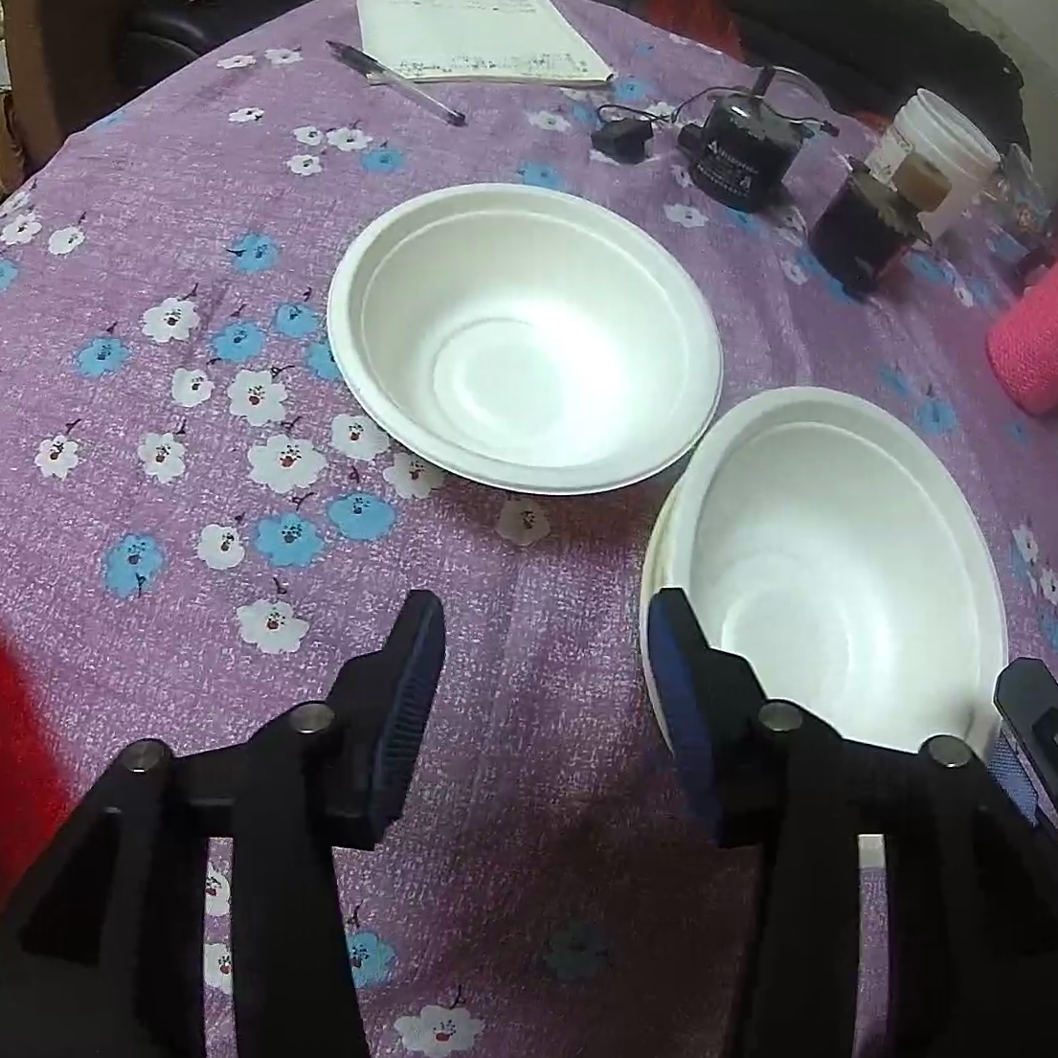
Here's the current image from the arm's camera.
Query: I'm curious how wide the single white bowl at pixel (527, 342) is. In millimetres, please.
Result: 131 millimetres
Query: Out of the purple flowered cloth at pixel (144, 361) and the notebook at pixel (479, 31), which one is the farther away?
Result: The notebook
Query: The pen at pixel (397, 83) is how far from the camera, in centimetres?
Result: 30.5 centimetres
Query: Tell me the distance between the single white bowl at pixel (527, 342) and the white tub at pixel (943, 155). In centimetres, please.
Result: 32.9 centimetres
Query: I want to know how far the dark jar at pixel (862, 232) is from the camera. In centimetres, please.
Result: 29.0 centimetres
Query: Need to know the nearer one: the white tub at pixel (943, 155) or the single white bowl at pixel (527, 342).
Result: The single white bowl
